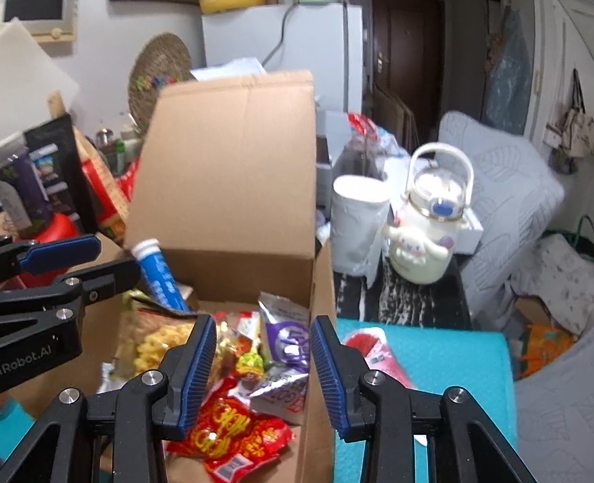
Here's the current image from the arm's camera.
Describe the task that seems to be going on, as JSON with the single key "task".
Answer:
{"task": "packing or unpacking snack packets in a cardboard box"}
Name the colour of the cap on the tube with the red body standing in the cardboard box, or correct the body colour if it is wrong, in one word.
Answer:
Blue
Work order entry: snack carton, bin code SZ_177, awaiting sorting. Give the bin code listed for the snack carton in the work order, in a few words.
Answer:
Bin code SZ_177
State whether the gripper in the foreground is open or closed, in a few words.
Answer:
It is open.
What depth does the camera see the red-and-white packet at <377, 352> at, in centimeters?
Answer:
29.3 centimeters
